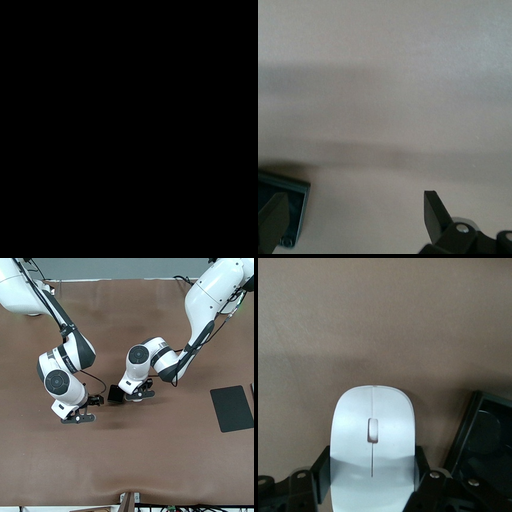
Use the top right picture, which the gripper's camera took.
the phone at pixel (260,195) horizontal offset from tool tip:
0.111 m left
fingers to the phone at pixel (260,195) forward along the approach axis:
0.087 m
